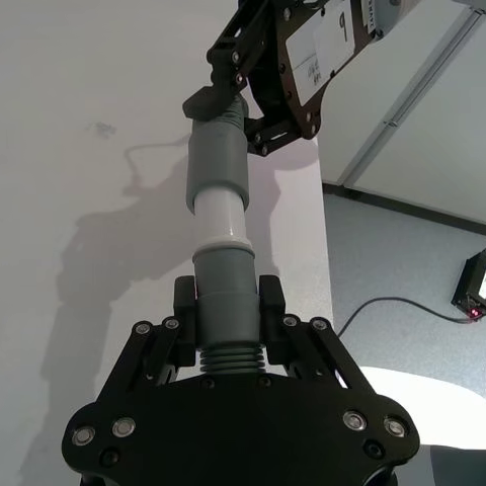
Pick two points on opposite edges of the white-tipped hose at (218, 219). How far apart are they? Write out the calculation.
Real span ≈ 2.2 cm
Endpoints: (196, 220), (244, 218)
Apparent span = √((244 − 196)² + (220 − 218)²) = 48 px
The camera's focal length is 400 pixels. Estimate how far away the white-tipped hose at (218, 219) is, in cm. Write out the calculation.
Distance = focal length × real span / apparent span = 400 × 2.2 / 48 = 18.3 cm
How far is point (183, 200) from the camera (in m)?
0.356
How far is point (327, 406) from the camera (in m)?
0.113
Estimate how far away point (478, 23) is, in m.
1.048
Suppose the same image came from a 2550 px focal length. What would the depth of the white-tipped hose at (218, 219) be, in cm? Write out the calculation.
Distance = focal length × real span / apparent span = 2550 × 2.2 / 48 = 116.9 cm
